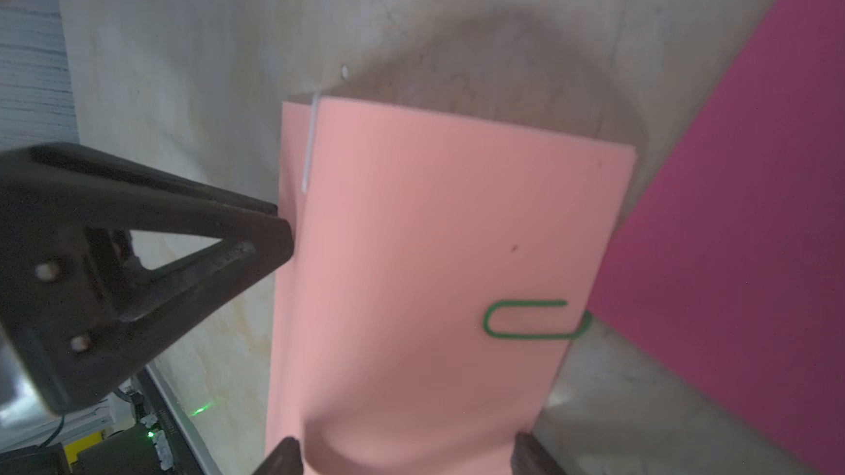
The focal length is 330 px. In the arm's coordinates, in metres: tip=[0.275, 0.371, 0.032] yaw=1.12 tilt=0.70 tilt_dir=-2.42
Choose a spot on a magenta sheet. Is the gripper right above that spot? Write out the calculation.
Magenta sheet: at (737, 286)
Spot straight below the gripper: (447, 409)
Error right in the picture ≈ 0.062 m
Error up in the picture ≈ 0.051 m
Picture right, in the arm's axes = (cos(yaw), sin(yaw)) = (cos(1.12), sin(1.12)) = (0.436, 0.900)
Picture up, in the arm's axes = (-sin(yaw), cos(yaw)) = (-0.900, 0.436)
Move = error right × picture right + error up × picture up = 0.062 × (0.436, 0.900) + 0.051 × (-0.900, 0.436) = (-0.019, 0.078) m
Goal = tip + move = (0.275, 0.371) + (-0.019, 0.078) = (0.256, 0.449) m
Distance to move = √((-0.019)² + 0.078²) = 0.080 m
Lined up (within 0.02 m)? 0.080 ≥ 0.02, so no
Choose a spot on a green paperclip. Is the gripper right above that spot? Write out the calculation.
Green paperclip: at (504, 302)
Spot straight below the gripper: (447, 409)
Error right in the picture ≈ 0.020 m
Error up in the picture ≈ 0.041 m
Picture right, in the arm's axes = (cos(yaw), sin(yaw)) = (cos(1.12), sin(1.12)) = (0.436, 0.900)
Picture up, in the arm's axes = (-sin(yaw), cos(yaw)) = (-0.900, 0.436)
Move = error right × picture right + error up × picture up = 0.020 × (0.436, 0.900) + 0.041 × (-0.900, 0.436) = (-0.028, 0.036) m
Goal = tip + move = (0.275, 0.371) + (-0.028, 0.036) = (0.247, 0.407) m
Distance to move = √((-0.028)² + 0.036²) = 0.046 m
Lined up (within 0.02 m)? 0.046 ≥ 0.02, so no
